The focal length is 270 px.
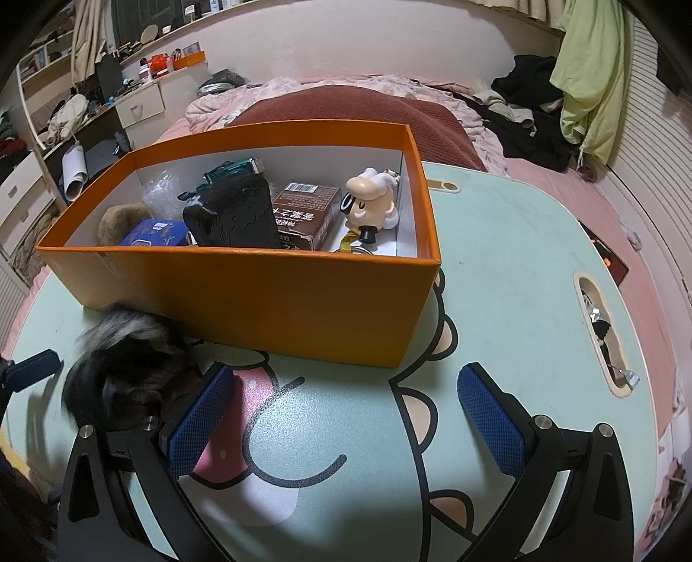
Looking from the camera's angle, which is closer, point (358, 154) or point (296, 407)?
point (296, 407)

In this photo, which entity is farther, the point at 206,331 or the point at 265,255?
the point at 206,331

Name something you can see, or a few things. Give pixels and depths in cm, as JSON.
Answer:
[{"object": "brown carton", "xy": [307, 212], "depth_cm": 15.5}, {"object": "blue tin", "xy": [152, 231], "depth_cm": 14.9}, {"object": "black pouch", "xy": [234, 212], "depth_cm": 10.6}, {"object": "white cartoon figurine", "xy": [370, 203], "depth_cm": 14.9}]

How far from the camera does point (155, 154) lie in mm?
162

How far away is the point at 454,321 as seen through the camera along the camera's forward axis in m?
0.131

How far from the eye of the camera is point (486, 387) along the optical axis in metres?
0.084

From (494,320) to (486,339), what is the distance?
0.046 ft

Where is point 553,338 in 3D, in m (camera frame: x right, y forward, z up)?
(0.125, 0.120, -0.028)

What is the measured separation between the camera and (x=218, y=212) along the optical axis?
9.9 cm

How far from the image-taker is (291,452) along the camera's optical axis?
92 mm

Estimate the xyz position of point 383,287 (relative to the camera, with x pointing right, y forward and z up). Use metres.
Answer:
(0.011, 0.072, 0.001)

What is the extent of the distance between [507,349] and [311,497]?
0.382 ft

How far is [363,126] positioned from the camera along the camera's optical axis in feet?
0.479

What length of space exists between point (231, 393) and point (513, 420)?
11.2 cm

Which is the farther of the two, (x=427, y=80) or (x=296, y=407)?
(x=427, y=80)

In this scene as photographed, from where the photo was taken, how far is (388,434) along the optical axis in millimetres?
97

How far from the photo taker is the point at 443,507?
7.5 cm

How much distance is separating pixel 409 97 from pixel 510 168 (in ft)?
1.106
